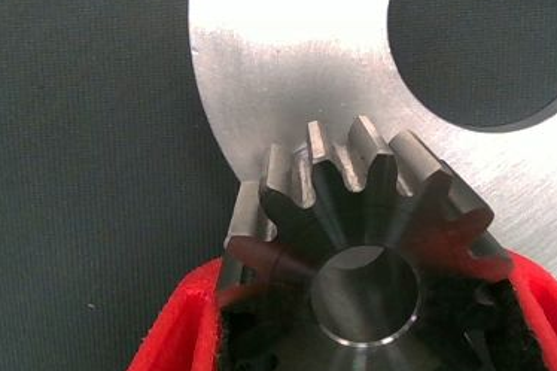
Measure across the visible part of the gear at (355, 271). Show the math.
Physical size ≈ 3.9 cm
Edges: (228, 232), (494, 315)
Size in the image = √((494 - 228)² + (315 - 232)²) = 279 px
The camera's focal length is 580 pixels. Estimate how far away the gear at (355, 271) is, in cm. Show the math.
Distance = focal length · physical size / size in the image = 580 · 3.9 / 279 = 8.1 cm
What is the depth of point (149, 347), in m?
0.073
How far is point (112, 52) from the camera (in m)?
0.129
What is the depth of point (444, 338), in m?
0.083
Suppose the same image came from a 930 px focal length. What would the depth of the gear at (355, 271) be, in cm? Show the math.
Distance = focal length · physical size / size in the image = 930 · 3.9 / 279 = 13.0 cm
